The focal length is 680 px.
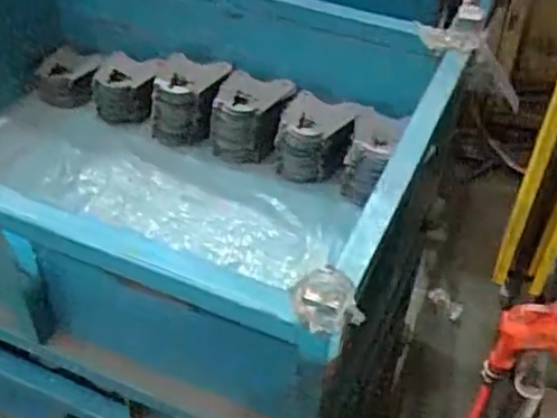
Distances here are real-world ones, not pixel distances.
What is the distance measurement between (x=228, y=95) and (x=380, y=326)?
57.6 cm

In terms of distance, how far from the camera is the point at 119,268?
79.9 cm

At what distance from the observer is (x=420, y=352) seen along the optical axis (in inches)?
66.50

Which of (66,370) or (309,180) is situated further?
(309,180)

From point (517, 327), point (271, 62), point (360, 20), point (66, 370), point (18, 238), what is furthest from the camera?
point (271, 62)

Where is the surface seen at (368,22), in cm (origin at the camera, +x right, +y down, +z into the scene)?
(15.6, -32.3, 117.5)

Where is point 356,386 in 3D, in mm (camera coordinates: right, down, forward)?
(168, 379, 1459)

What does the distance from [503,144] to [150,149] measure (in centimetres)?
123.3

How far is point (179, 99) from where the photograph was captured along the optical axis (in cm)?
128.2

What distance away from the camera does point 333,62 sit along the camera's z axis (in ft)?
4.09

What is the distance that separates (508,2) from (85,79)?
1.55 meters

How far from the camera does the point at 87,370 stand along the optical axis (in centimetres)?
101.6

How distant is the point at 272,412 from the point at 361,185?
18.43 inches

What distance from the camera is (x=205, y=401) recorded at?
974 millimetres

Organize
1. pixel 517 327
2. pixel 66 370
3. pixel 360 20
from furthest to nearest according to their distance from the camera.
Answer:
1. pixel 360 20
2. pixel 66 370
3. pixel 517 327

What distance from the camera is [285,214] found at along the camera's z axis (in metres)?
1.25

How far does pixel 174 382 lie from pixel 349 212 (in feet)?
1.46

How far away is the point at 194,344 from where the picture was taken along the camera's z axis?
0.94 m

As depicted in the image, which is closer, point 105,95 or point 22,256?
point 22,256

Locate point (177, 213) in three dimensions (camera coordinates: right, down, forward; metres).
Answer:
(-0.181, 0.008, 1.223)

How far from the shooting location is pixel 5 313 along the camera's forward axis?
39.13 inches

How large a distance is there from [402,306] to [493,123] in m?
0.81

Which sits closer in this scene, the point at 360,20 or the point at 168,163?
the point at 360,20
